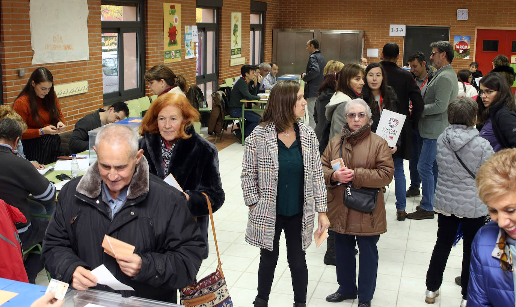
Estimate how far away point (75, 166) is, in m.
4.383
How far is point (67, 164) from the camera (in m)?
4.707
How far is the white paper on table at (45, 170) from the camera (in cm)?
446.9
